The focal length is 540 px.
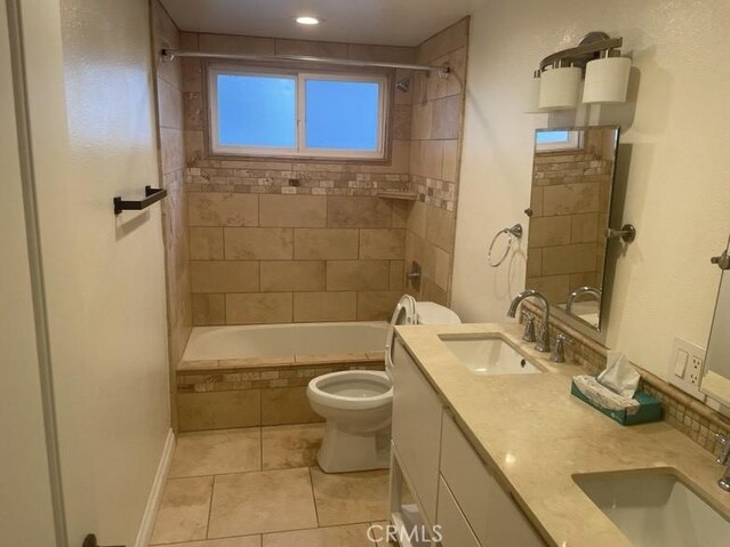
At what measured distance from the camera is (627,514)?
1253mm

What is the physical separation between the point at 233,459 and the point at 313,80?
8.41ft

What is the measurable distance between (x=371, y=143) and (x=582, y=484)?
3146 millimetres

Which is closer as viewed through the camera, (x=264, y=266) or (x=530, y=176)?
(x=530, y=176)

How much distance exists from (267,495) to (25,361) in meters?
2.28

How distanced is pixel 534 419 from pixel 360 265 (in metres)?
2.73

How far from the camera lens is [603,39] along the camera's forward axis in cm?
168

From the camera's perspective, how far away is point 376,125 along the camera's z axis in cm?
396

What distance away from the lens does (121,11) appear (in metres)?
2.08

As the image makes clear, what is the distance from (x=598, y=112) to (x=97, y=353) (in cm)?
179

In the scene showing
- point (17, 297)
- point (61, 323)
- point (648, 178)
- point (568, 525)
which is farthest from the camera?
point (648, 178)

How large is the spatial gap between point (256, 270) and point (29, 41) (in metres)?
3.33

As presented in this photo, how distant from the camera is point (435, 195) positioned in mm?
3409

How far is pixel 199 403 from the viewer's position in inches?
128

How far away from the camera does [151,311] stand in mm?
2544

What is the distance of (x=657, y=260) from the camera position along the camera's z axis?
153 centimetres

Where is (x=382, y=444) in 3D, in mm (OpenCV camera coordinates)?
(96, 960, 3014)

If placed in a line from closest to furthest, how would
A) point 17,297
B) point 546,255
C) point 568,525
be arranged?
1. point 17,297
2. point 568,525
3. point 546,255

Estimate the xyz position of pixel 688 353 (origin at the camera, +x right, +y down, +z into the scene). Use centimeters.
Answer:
(84, 21, 140)

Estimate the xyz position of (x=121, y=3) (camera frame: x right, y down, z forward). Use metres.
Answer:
(-0.94, -1.04, 2.08)

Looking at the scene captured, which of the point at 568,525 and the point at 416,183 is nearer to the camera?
the point at 568,525

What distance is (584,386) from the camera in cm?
155
